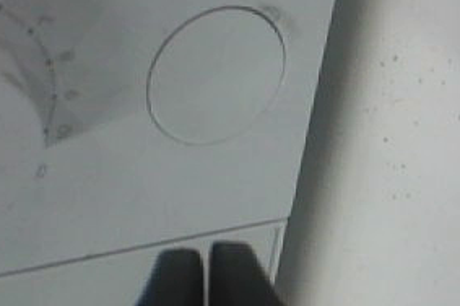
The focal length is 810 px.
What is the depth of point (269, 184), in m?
0.201
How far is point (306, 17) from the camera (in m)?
0.183
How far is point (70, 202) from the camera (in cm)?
18.0
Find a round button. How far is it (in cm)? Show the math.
Location: (218, 74)
Edge pixels: (161, 130), (270, 21)
Size in pixels = sqrt((270 - 161)**2 + (130 - 21)**2) = 154 px
Physical size ~ 3.4 cm
Depth = focal length * physical size / size in pixels = 810 * 3.4 / 154 = 17.9 cm
